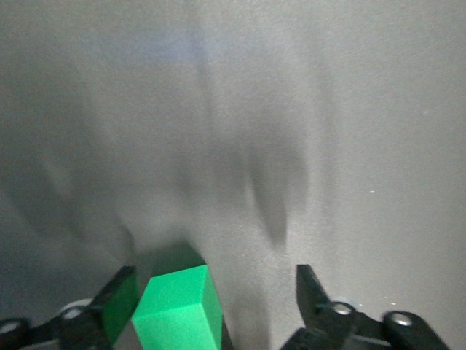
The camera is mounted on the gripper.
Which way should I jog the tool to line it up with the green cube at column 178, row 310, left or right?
left

